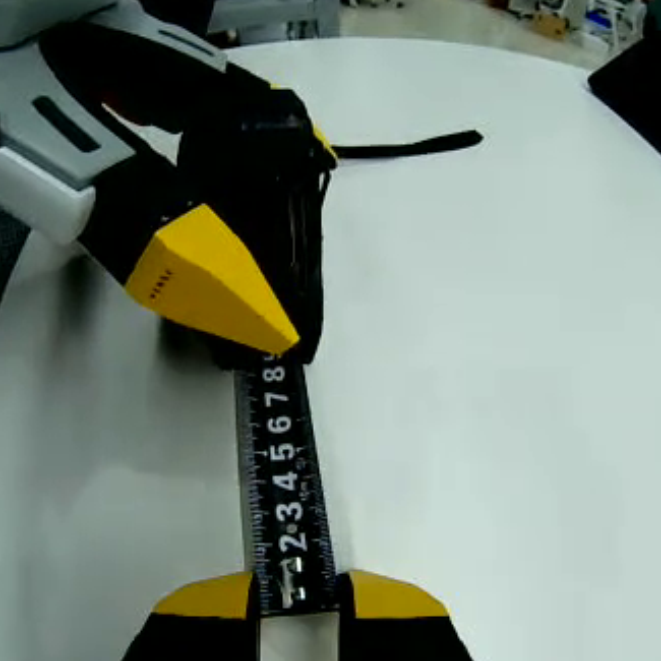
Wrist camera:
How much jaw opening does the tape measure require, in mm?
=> roughly 22 millimeters
